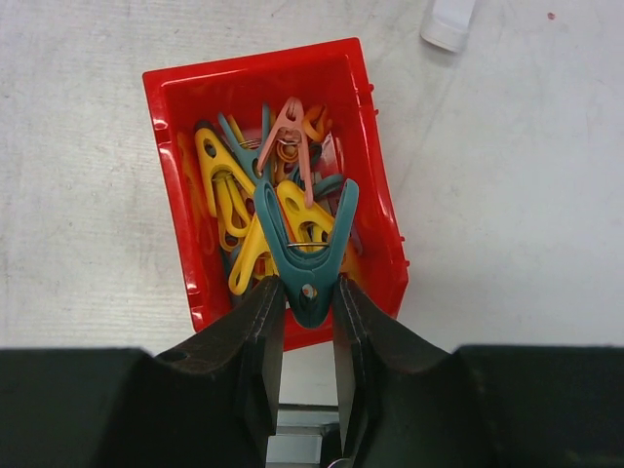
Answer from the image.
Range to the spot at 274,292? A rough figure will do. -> ~123 millimetres.
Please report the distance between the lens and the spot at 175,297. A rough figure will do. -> ~279 millimetres.
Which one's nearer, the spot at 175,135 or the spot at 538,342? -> The spot at 175,135.
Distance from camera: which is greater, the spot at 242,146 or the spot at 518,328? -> The spot at 518,328.
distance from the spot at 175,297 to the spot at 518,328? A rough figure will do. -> ~269 millimetres.
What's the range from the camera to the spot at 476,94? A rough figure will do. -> ~298 millimetres.
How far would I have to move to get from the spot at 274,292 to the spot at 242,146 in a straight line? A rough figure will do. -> ~154 millimetres.
